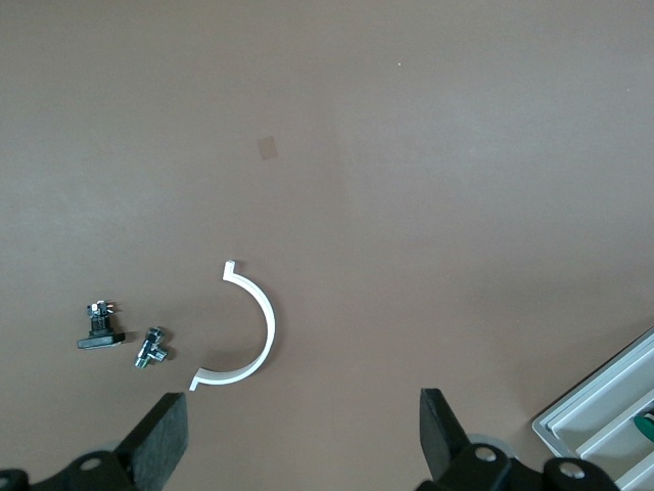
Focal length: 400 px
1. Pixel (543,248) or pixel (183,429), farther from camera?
Pixel (543,248)
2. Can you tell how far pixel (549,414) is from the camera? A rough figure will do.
23 in
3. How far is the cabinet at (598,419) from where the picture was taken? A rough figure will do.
22 in
